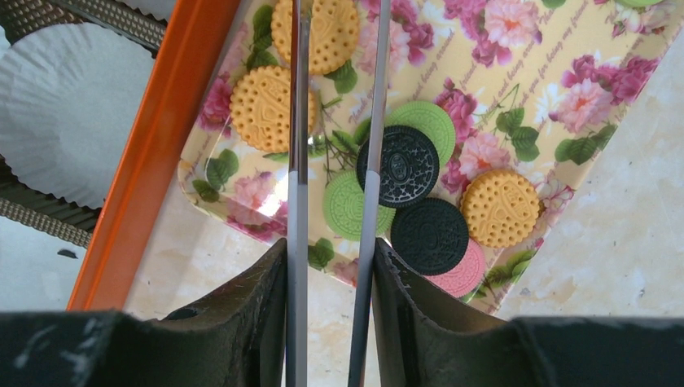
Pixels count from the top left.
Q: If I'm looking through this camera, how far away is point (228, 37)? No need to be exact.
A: 8 inches
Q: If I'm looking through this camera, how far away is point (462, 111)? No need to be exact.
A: 8 inches
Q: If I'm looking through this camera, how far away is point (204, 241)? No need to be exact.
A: 9 inches
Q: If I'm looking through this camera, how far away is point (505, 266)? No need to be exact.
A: 9 inches
